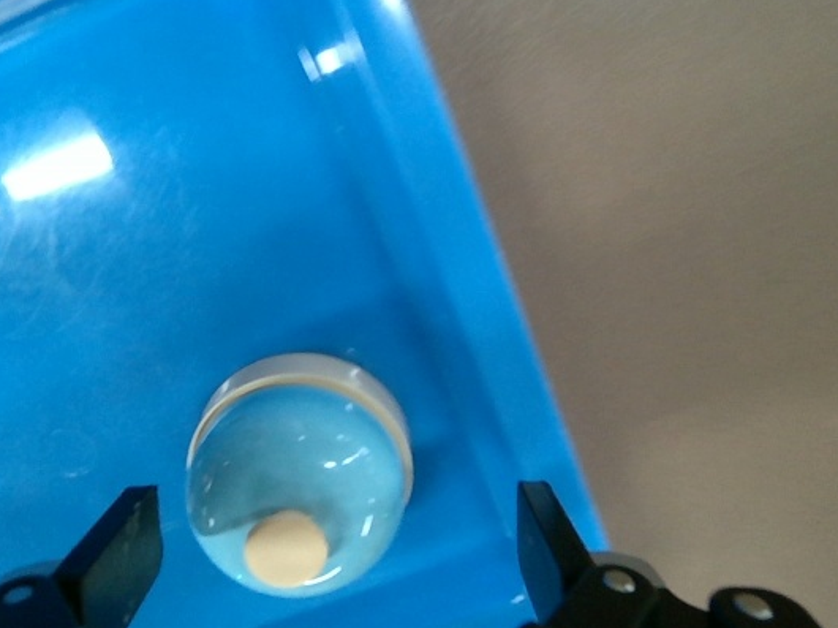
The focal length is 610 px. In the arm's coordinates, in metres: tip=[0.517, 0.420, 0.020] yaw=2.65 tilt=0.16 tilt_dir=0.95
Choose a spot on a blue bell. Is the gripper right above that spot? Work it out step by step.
Blue bell: pixel (299, 469)
Where the gripper would land: (338, 495)
Offset right in the picture: about -0.008 m
Offset up in the picture: about 0.019 m
Picture right, in the arm's axes = (cos(yaw), sin(yaw)) = (cos(2.65), sin(2.65)) = (-0.882, 0.472)
Picture up, in the arm's axes = (-sin(yaw), cos(yaw)) = (-0.472, -0.882)
Move = offset right * picture right + offset up * picture up = -0.008 * (-0.882, 0.472) + 0.019 * (-0.472, -0.882) = (-0.002, -0.021) m
Goal = tip + move = (0.517, 0.420) + (-0.002, -0.021) = (0.515, 0.399) m
Length of the move = sqrt((-0.002)^2 + (-0.021)^2) = 0.021 m
Lined up (within 0.02 m)? 0.021 >= 0.02, so no
